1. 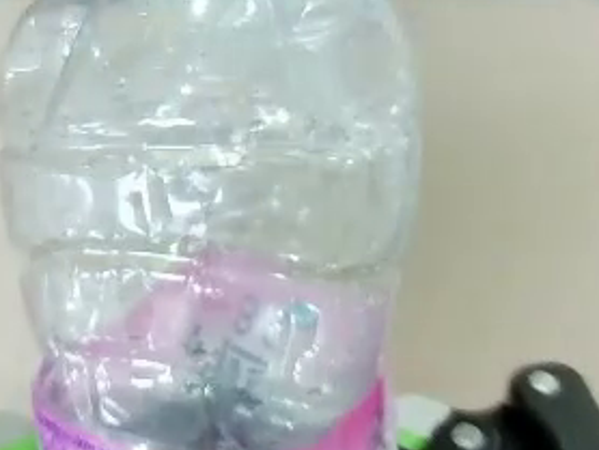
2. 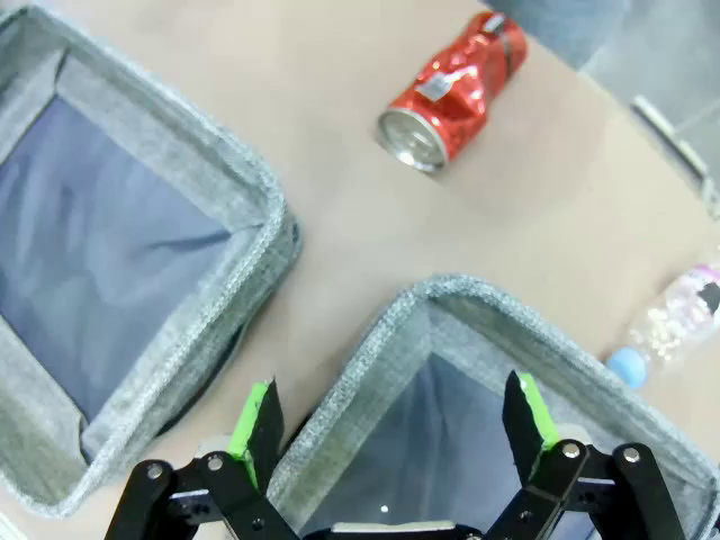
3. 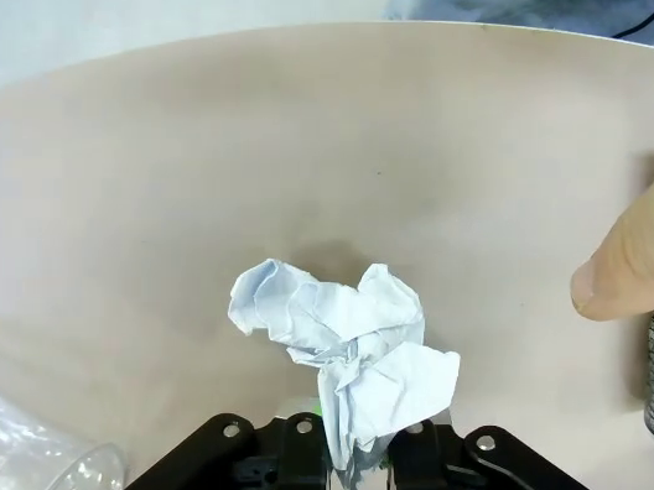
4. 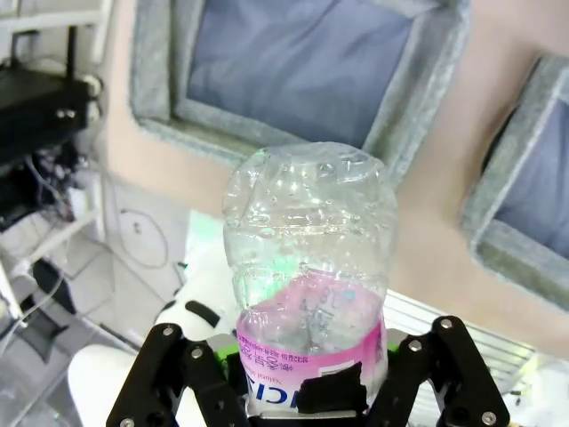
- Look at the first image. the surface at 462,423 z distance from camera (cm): 11.3
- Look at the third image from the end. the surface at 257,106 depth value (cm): 26.2
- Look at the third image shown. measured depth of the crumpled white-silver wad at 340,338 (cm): 12.1
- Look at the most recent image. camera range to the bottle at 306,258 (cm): 8.6
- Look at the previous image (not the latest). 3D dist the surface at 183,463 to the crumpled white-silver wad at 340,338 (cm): 5.3
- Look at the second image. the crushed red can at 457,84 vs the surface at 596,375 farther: crushed red can at 457,84
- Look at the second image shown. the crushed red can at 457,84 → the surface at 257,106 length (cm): 13.5
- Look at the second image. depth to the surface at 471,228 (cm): 26.5
